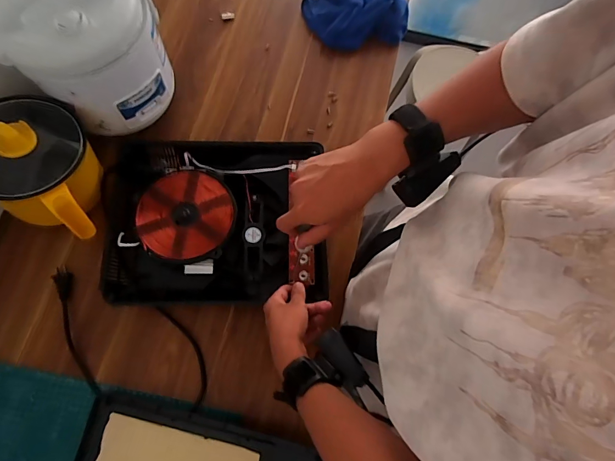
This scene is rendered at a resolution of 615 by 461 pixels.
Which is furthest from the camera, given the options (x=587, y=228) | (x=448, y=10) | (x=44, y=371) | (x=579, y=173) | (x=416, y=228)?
(x=448, y=10)

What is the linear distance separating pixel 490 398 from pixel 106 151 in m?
0.690

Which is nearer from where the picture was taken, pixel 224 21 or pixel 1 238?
pixel 1 238

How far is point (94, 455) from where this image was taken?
1.655 ft

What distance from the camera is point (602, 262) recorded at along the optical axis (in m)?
0.202

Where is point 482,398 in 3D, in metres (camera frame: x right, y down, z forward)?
(0.115, 0.111, 0.247)

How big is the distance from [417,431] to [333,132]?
0.536 meters

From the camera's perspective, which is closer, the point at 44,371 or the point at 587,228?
the point at 587,228

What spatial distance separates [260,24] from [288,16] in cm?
6.8

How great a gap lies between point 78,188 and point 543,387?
26.41 inches

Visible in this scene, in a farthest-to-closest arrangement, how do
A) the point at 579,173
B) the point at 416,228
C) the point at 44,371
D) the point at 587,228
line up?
the point at 44,371, the point at 416,228, the point at 579,173, the point at 587,228

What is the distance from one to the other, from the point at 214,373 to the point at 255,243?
0.696 ft

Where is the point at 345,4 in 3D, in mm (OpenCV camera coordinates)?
(75, -455, 748)

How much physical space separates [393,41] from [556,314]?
0.711 metres

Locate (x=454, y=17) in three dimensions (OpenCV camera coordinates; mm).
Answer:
(643, -937, 1664)

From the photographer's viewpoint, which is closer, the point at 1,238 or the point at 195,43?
the point at 1,238

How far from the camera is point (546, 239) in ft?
0.761

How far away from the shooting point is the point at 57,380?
545mm

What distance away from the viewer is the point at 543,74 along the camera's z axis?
32.8 cm

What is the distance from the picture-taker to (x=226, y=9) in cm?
76.7

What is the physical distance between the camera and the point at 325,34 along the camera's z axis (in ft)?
2.457

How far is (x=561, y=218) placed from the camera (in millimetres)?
218

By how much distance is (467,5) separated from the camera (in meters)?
1.614
